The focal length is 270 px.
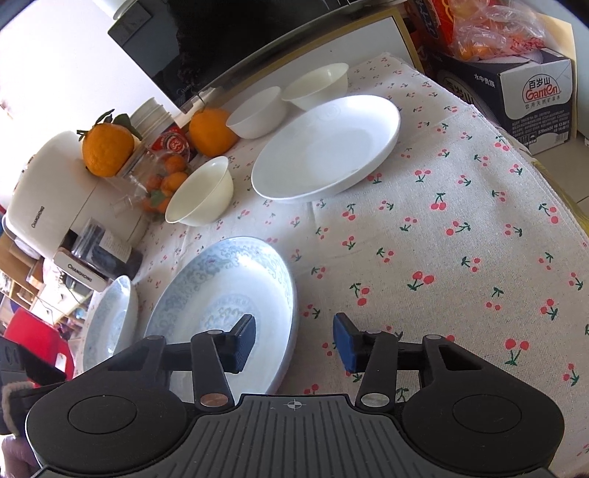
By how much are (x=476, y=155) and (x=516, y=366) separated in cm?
16.8

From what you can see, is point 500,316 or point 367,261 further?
point 367,261

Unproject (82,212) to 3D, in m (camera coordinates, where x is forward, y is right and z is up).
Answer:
(0.385, -0.386, 0.076)

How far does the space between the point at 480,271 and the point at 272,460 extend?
0.159 metres

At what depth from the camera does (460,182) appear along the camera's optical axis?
0.594 feet

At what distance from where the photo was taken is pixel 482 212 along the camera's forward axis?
16.0 centimetres

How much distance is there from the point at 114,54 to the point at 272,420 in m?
0.744

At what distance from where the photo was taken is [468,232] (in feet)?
0.527

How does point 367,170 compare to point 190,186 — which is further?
point 190,186

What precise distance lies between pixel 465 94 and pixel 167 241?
73.5 centimetres

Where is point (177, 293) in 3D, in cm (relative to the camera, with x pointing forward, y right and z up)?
(26.8, -12.4, -4.2)

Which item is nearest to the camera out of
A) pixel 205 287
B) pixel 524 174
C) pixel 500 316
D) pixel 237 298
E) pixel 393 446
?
pixel 393 446

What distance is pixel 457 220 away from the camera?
17.0 cm

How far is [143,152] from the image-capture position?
40.4 centimetres

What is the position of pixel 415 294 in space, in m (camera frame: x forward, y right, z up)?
(0.161, 0.075, -0.026)

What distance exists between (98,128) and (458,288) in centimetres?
52.7

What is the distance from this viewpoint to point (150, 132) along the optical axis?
451 millimetres

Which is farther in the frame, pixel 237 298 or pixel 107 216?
pixel 107 216

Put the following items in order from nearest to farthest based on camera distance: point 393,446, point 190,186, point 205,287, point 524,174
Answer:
point 393,446 → point 524,174 → point 205,287 → point 190,186

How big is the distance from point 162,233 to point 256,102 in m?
0.286

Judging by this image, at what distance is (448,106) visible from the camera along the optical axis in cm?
22.9

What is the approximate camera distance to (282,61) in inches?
17.16

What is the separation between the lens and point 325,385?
158mm
